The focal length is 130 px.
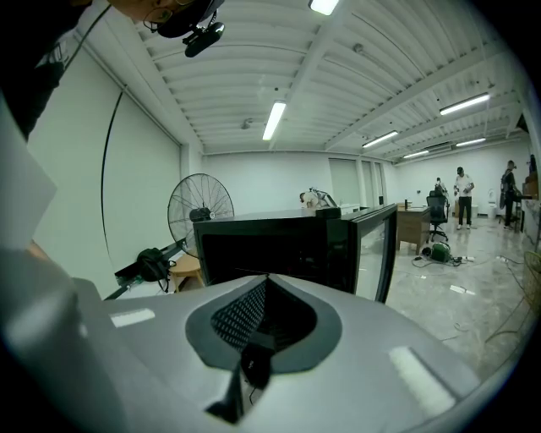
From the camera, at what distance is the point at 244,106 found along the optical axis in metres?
1.873

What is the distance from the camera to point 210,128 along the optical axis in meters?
2.313

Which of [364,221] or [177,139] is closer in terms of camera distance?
[364,221]

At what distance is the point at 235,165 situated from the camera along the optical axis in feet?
11.017

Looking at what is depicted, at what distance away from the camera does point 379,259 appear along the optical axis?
338 mm

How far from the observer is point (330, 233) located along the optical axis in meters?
0.176

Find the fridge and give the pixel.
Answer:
(271, 246)

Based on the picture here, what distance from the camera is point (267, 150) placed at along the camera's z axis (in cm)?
339.9

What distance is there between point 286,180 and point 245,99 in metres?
2.300

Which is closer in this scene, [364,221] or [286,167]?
[364,221]

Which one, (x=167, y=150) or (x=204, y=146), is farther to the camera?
(x=204, y=146)

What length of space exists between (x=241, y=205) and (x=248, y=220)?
3.237 meters

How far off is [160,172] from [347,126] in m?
4.083

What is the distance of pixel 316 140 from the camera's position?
3.384 m

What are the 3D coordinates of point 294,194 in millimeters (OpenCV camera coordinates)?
(726, -556, 3644)

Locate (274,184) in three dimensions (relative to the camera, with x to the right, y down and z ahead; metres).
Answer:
(0.132, -0.802, 3.543)

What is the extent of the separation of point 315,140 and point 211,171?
313.3 cm

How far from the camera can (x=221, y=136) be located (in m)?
2.731
